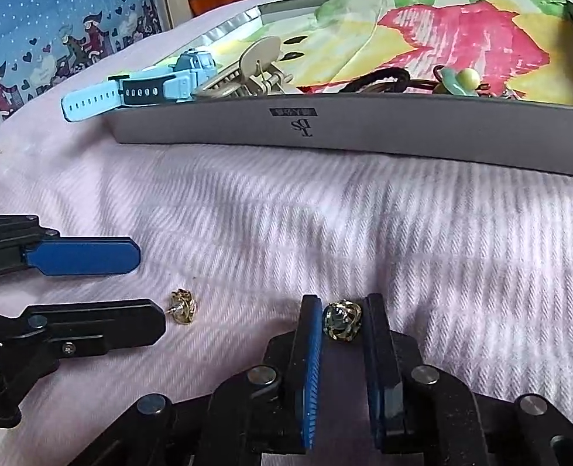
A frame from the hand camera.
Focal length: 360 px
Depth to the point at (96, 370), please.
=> 120 millimeters
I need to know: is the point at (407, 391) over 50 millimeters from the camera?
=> yes
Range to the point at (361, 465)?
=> 80 millimeters
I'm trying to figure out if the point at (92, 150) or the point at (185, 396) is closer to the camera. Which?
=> the point at (185, 396)
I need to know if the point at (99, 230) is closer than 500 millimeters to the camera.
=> yes
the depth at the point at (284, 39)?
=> 321 millimeters
